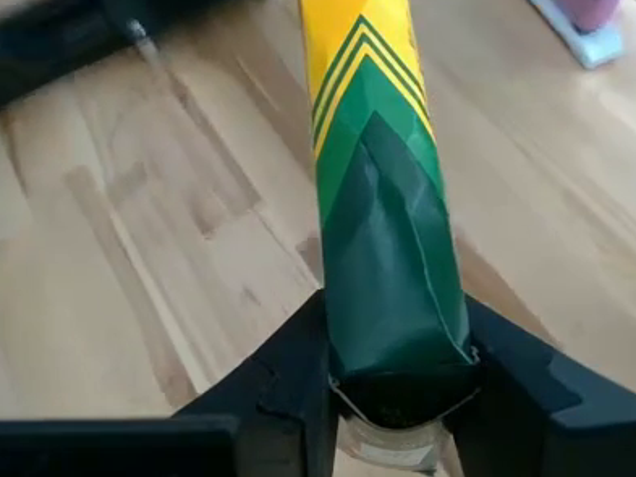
The distance from the camera to pixel (x=23, y=67) comes out to thirty-seven centimetres.
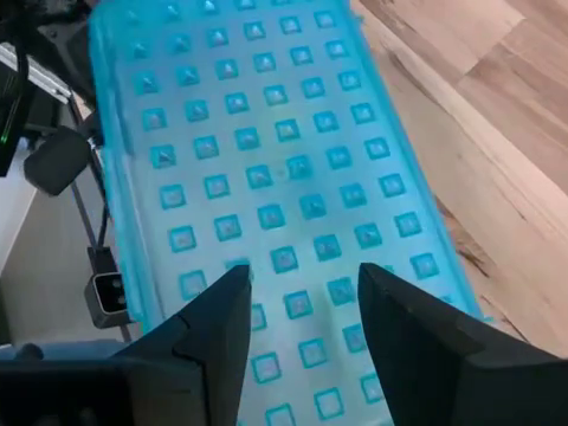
The distance from the camera to pixel (x=268, y=140) comes out to seventeen centimetres.
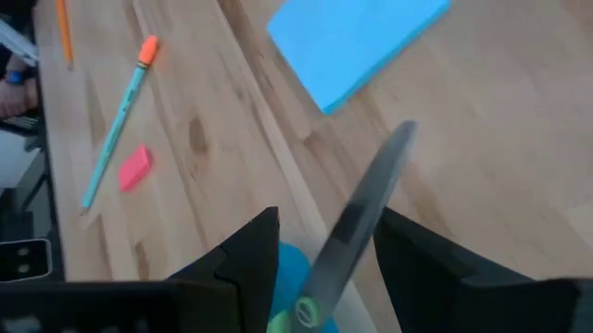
The distance from the camera to pixel (x=356, y=270) comes out to fourteen centimetres.
